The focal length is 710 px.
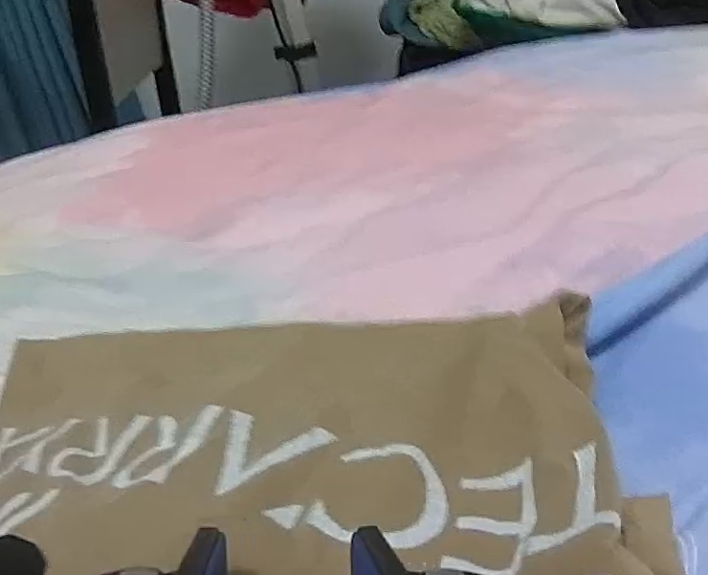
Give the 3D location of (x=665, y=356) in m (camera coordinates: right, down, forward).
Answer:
(0.135, 0.026, 0.284)

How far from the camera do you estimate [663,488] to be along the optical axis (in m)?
0.227

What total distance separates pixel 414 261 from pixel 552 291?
78 mm

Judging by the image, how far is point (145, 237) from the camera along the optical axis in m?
0.471

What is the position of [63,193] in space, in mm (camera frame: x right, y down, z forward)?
(-245, -85, 568)

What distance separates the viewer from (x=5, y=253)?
497mm

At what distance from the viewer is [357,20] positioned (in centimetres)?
178.4

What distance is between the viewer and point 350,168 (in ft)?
1.633

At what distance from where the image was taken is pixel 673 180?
0.402m

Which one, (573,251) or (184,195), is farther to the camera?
(184,195)

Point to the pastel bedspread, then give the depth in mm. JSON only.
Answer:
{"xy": [465, 185], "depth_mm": 441}

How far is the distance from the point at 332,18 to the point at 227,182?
1.418 m

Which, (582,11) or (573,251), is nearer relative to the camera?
(573,251)

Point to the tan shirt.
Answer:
(274, 433)

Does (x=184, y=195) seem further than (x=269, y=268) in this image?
Yes

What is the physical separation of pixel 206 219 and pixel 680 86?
1.264 feet

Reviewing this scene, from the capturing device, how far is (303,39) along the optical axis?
125.5cm

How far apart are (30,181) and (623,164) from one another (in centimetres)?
50.1

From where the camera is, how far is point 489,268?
0.355 meters
